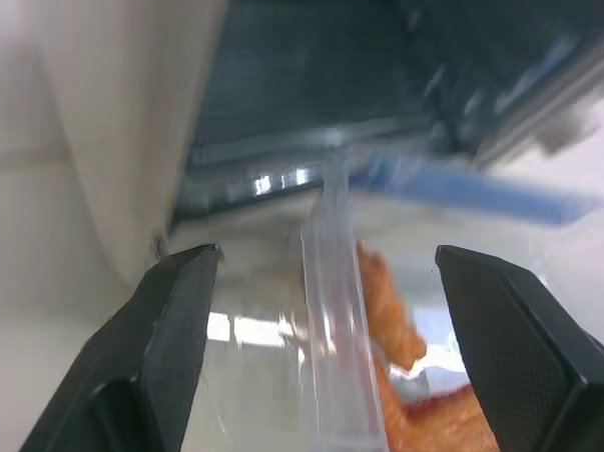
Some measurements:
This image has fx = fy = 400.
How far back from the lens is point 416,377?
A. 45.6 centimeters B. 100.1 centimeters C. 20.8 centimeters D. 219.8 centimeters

C. 20.8 centimeters

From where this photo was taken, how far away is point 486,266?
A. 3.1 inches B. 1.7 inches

A. 3.1 inches

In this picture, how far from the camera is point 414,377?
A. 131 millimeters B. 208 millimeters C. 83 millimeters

B. 208 millimeters

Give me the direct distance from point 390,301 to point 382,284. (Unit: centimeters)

0.9 centimeters

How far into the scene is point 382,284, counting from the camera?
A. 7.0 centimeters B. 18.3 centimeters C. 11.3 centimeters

B. 18.3 centimeters

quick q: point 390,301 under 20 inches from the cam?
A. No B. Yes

B. Yes

